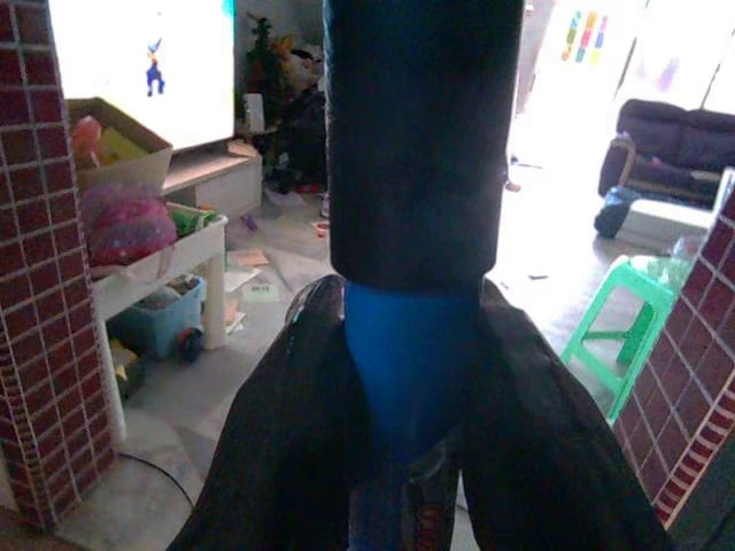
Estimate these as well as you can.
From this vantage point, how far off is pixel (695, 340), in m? 0.506
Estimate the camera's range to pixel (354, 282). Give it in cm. 6.6
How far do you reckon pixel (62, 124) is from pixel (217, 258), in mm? 604
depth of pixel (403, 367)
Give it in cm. 6.7
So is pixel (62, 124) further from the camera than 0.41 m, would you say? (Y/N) Y
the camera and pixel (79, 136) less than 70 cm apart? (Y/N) N
